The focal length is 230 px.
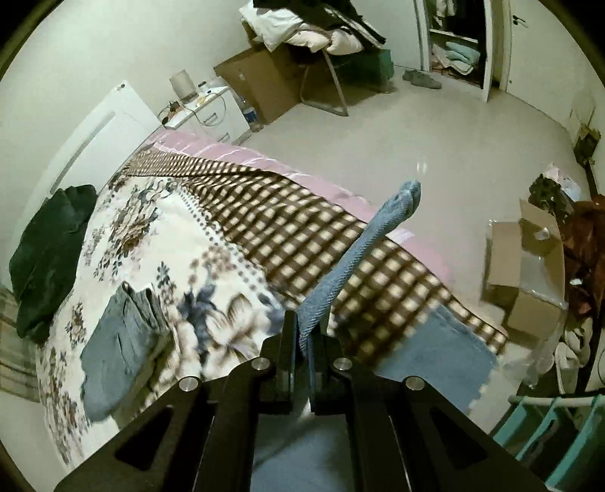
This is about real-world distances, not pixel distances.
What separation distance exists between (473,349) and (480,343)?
0.014 metres

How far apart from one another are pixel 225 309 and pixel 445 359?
14.56 inches

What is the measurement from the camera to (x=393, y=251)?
36.1 cm

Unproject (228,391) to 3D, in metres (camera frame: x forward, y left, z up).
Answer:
(0.064, 0.024, -0.044)

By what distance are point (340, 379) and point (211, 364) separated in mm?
351

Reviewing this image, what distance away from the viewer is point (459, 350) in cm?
27.2

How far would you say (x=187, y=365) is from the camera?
0.358 meters

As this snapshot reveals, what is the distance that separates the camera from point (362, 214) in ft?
1.448

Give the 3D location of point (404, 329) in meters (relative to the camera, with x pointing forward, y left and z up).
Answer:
(0.303, -0.150, -0.106)

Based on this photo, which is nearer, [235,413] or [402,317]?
[235,413]

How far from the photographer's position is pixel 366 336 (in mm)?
317

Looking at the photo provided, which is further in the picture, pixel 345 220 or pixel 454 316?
pixel 345 220

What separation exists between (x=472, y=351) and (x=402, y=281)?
0.547 feet

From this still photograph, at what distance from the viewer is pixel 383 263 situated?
358 millimetres

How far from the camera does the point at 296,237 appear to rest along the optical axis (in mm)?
428

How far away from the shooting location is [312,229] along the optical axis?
42.7 cm

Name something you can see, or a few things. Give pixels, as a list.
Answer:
- cardboard box (529, 273)
- narrow denim strip (359, 254)

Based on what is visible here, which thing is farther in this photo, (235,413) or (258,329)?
(258,329)
